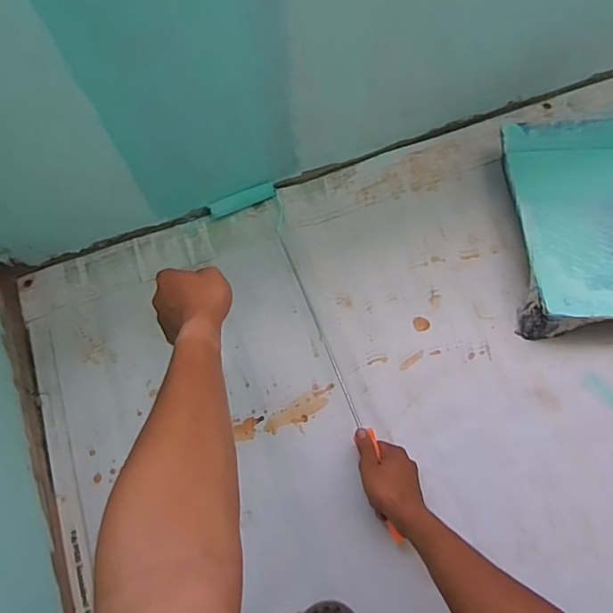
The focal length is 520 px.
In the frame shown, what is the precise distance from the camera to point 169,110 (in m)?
0.64

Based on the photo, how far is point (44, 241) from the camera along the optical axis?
773mm

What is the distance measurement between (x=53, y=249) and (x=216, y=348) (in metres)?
0.47

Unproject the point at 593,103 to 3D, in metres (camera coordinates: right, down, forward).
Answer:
(0.492, -0.347, 0.887)

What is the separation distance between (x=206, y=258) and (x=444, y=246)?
0.37 m

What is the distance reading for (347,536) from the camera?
0.65m

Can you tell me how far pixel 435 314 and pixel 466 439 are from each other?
183mm

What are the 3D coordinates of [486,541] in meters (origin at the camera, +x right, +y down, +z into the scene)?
(0.221, 0.288, 0.634)

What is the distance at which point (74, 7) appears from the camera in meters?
0.50

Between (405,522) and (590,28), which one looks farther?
(590,28)

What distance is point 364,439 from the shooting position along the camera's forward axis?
649 mm

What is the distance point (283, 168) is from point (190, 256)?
0.20m

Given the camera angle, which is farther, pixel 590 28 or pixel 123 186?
pixel 590 28

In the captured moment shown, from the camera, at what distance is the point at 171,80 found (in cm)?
60.4

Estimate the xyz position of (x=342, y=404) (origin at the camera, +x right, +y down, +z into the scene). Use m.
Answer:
(0.050, 0.134, 0.711)

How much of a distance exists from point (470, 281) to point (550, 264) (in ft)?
0.37

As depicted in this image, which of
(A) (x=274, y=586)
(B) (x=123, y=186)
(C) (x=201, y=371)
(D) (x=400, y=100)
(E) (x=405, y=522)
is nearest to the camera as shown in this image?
(C) (x=201, y=371)

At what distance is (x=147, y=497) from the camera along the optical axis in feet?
1.04

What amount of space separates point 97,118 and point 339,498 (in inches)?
22.09

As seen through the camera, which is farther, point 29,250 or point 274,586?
point 29,250

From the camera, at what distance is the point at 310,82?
0.71 metres

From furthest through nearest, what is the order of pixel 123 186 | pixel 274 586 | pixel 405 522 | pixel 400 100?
pixel 400 100 > pixel 123 186 > pixel 274 586 > pixel 405 522

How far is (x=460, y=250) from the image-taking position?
799 millimetres
